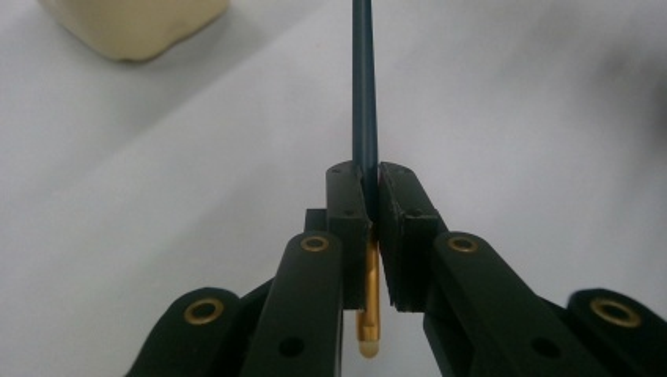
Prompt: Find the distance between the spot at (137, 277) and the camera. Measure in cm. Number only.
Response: 14

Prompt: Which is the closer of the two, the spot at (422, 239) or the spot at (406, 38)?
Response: spot at (422, 239)

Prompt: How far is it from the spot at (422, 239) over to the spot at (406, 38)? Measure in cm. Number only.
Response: 18

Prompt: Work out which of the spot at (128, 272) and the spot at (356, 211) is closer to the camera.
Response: spot at (356, 211)

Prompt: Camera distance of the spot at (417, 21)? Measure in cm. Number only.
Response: 23

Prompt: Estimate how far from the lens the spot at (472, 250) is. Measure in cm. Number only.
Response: 7

